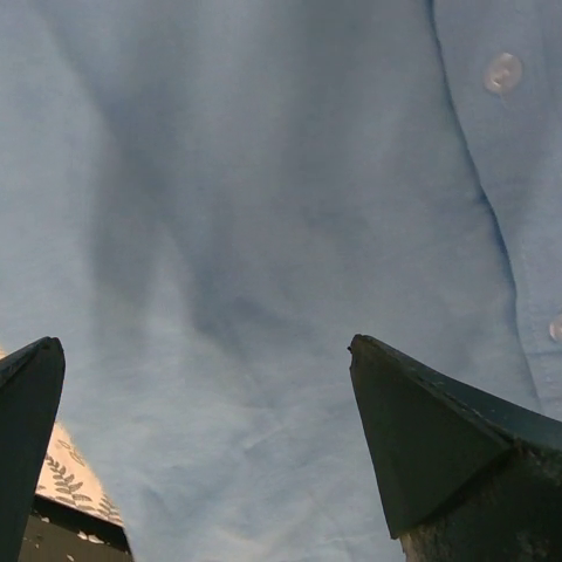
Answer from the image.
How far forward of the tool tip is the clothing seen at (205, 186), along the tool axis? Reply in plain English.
It's 8 centimeters.
